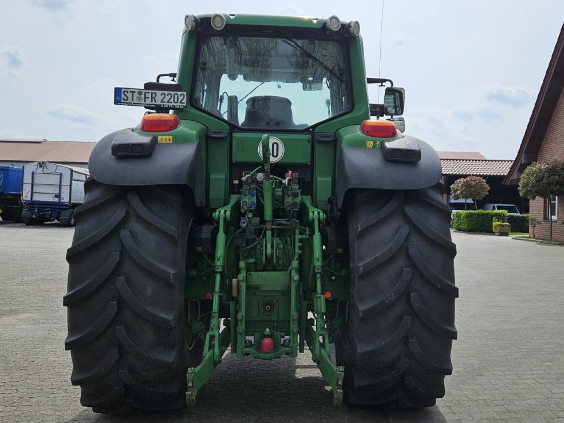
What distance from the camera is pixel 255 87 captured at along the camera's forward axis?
4.25m

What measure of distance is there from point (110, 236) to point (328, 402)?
172 centimetres

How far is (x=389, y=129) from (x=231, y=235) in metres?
1.10

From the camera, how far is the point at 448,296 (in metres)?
3.39

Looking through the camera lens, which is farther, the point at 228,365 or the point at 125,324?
the point at 228,365

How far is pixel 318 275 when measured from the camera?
3456 mm

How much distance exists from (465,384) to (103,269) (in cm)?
272

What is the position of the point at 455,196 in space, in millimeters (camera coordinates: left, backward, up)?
(-9368, -34361, 803)

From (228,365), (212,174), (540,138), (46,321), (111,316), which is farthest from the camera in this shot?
(540,138)

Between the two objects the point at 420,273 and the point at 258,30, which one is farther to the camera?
the point at 258,30

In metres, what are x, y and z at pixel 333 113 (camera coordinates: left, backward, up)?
(-0.34, -4.22, 0.64)

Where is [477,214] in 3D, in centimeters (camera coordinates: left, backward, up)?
(-957, -3103, -17)

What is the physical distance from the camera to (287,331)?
3.63 meters

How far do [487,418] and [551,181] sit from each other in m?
19.3

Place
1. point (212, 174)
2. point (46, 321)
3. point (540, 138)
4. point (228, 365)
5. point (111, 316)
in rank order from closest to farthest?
point (111, 316)
point (212, 174)
point (228, 365)
point (46, 321)
point (540, 138)

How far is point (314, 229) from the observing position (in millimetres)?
3563

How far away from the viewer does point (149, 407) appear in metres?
3.51

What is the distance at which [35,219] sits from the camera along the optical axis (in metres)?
30.5

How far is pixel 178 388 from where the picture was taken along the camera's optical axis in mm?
3411

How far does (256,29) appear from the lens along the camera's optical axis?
164 inches

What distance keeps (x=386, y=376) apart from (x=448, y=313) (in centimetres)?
47

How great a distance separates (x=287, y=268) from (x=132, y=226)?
34.9 inches
